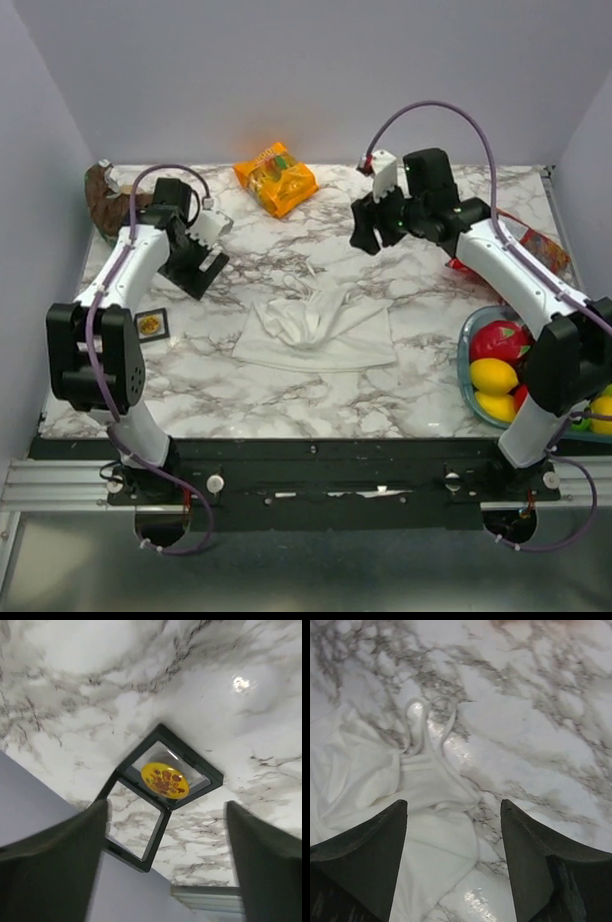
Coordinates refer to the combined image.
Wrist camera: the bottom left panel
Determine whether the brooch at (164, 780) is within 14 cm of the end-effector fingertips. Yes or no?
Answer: Yes
